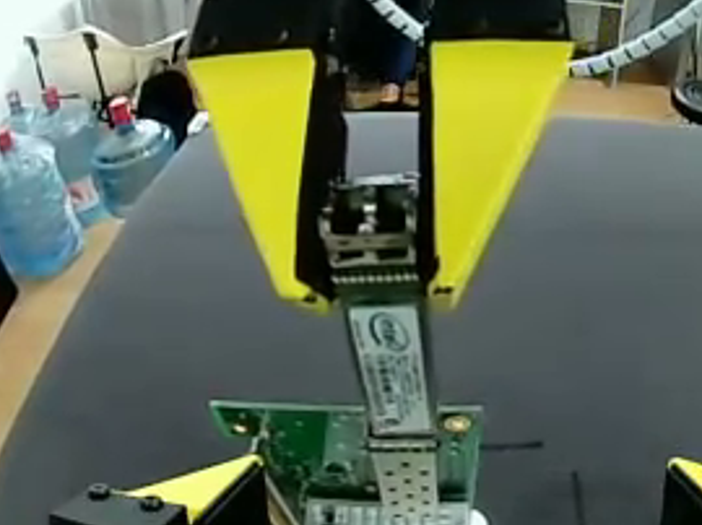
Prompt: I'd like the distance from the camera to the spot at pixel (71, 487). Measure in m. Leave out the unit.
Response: 0.271

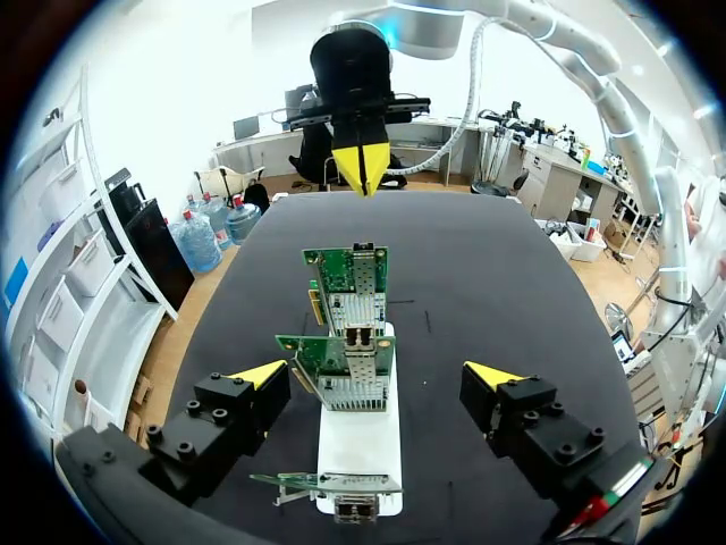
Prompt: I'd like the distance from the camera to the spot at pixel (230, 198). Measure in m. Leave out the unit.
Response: 1.652

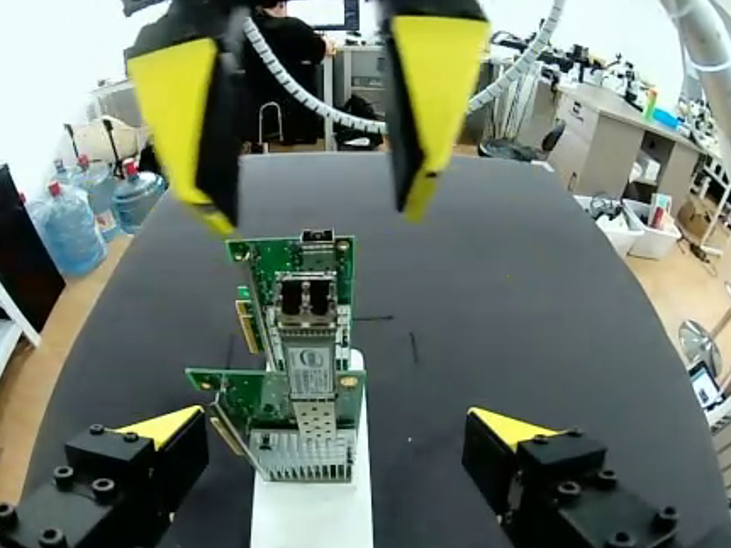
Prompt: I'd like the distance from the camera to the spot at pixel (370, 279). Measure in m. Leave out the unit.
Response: 0.373

